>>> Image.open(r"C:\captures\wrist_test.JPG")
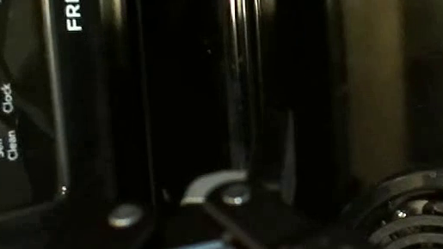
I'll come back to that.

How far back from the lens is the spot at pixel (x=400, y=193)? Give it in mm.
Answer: About 434 mm
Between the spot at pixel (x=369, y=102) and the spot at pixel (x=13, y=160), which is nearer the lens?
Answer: The spot at pixel (x=13, y=160)
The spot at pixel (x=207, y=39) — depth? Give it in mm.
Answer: About 474 mm
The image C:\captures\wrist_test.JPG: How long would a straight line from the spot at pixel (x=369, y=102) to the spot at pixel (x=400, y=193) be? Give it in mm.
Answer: About 68 mm
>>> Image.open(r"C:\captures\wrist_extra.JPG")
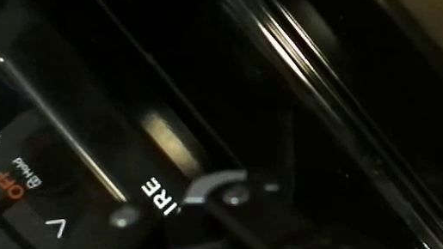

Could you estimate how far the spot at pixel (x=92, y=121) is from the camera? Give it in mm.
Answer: About 300 mm
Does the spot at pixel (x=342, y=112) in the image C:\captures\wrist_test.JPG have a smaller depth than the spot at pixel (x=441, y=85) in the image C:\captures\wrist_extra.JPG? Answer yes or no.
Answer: No
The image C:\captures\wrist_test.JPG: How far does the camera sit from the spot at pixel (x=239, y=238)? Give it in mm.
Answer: About 107 mm
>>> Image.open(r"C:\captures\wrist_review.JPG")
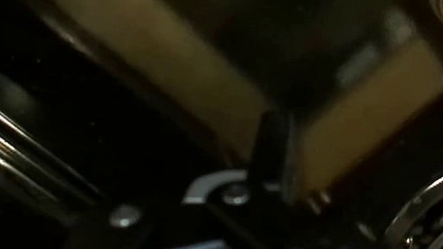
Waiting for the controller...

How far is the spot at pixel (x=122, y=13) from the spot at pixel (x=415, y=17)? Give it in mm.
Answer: About 162 mm
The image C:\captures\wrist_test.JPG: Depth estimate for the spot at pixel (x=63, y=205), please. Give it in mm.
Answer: About 346 mm
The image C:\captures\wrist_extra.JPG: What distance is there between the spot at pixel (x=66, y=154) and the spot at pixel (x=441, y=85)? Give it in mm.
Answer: About 227 mm
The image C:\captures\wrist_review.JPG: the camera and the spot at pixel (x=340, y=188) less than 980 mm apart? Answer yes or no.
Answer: Yes
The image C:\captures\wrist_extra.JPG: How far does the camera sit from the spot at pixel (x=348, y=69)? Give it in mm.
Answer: About 414 mm
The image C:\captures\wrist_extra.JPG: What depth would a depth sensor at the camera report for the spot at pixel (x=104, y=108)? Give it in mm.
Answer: About 304 mm
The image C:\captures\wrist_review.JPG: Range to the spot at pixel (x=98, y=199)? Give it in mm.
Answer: About 401 mm
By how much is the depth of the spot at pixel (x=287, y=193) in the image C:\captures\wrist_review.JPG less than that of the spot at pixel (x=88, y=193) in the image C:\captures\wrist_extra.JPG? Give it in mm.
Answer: 164 mm
